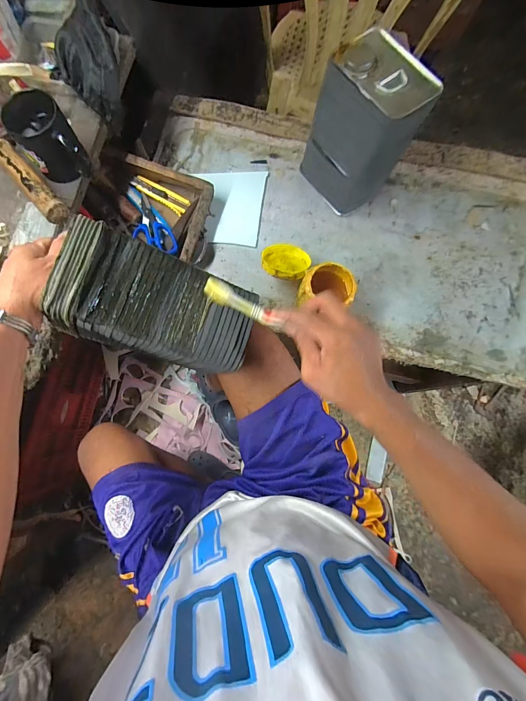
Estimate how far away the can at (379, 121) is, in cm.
58.3
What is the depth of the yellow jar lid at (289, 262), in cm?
59.3
